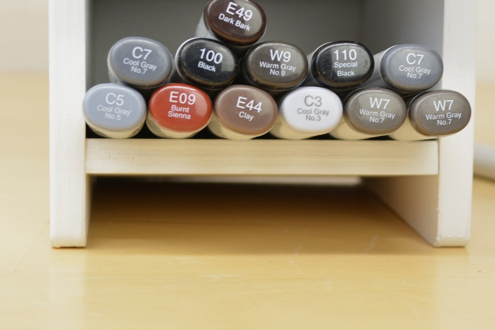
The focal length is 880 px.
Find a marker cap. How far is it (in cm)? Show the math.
Location: (139, 63)
Edges: (107, 60), (173, 66)
Span in pixels = √((173 − 107)² + (66 − 60)²) = 66 px
True span ≈ 1.5 cm
Distance = focal length × true span ÷ span in pixels = 880 × 1.5 ÷ 66 = 20.0 cm
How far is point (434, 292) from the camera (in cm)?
19.6
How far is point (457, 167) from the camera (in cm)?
22.7
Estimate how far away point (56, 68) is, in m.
0.218
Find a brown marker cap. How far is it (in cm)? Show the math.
Location: (234, 19)
Edges: (205, 6), (264, 31)
Span in pixels = √((264 − 205)² + (31 − 6)²) = 64 px
True span ≈ 1.5 cm
Distance = focal length × true span ÷ span in pixels = 880 × 1.5 ÷ 64 = 20.6 cm
